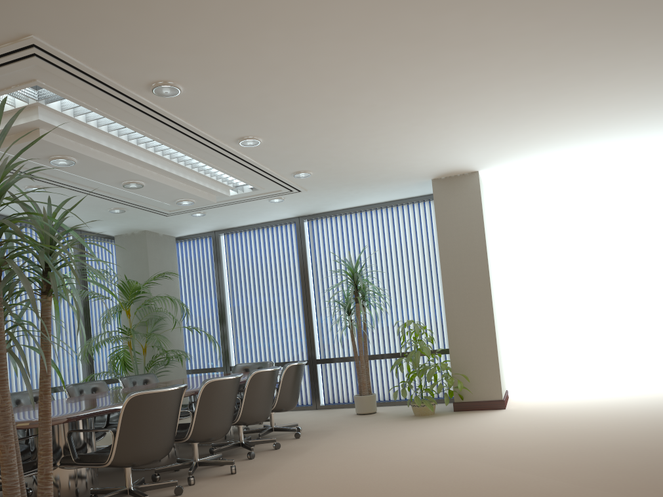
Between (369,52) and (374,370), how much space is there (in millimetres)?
5509

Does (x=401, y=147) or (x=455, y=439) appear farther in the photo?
(x=401, y=147)

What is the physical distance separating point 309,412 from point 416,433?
2.87 meters

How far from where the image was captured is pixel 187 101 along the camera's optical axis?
15.3 ft

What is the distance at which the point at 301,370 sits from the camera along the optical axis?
6.52 meters

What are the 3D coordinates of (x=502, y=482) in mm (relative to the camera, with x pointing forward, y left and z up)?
(3835, -1175, -1604)

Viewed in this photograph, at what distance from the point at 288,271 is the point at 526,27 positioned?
5909 millimetres

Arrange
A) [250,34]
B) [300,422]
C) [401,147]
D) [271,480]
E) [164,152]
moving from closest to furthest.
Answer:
[250,34], [271,480], [164,152], [401,147], [300,422]

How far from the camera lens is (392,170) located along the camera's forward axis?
7.13 m

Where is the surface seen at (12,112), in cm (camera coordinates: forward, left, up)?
(455, 244, 103)

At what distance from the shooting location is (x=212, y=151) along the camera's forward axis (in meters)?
5.82

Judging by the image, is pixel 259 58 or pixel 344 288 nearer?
pixel 259 58

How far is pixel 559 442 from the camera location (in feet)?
16.1

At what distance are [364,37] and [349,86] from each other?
2.40ft

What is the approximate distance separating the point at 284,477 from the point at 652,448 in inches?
116

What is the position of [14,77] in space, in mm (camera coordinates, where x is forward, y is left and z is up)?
(4033, 2134, 1140)

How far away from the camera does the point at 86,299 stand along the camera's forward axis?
855cm

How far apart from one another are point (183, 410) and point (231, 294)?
4.96m

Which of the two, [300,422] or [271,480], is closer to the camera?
[271,480]

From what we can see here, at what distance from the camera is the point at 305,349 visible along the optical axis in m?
9.04

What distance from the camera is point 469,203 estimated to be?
754 cm

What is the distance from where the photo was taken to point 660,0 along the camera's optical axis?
3874 millimetres

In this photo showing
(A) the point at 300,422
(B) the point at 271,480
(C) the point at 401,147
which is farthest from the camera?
(A) the point at 300,422
